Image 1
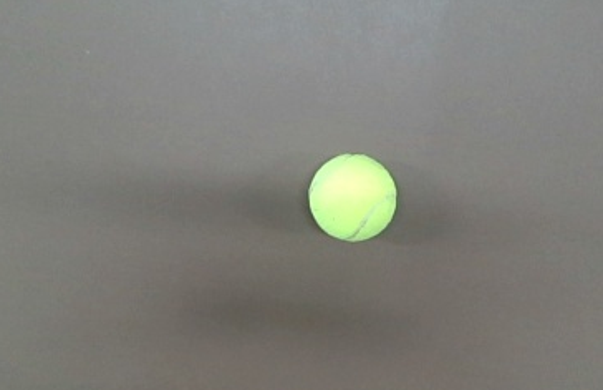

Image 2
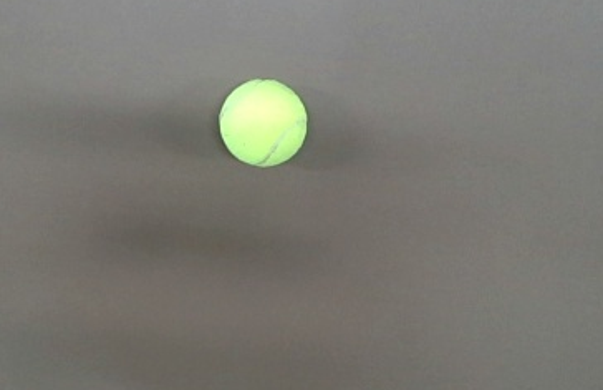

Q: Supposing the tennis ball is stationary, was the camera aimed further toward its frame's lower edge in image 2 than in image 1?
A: Yes.
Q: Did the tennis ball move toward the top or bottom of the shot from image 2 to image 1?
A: Bottom.
